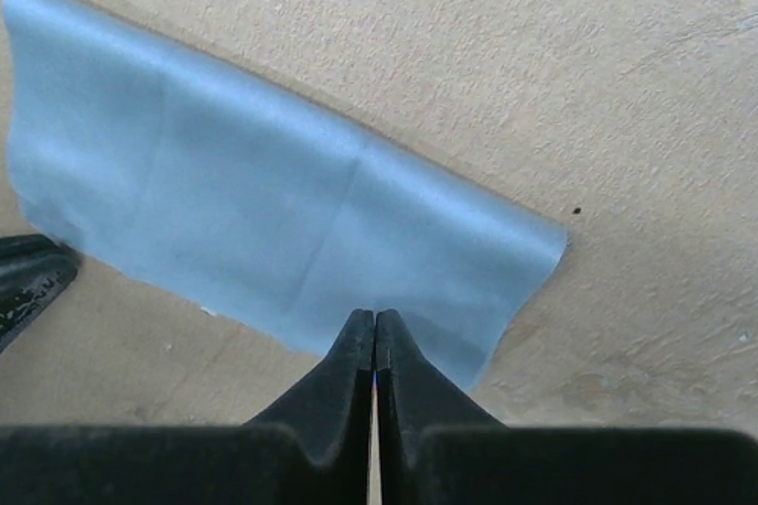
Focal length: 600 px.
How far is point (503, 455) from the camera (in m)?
0.033
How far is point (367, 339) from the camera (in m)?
0.122
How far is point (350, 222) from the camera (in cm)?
15.0
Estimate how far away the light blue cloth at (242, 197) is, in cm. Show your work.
Physical span: about 14.2 cm
Edges: (15, 97), (512, 317)
Span in pixels = sqrt((512 - 15)^2 + (317 - 97)^2) = 544 px
Depth = focal length * physical span / span in pixels = 600 * 14.2 / 544 = 15.7 cm
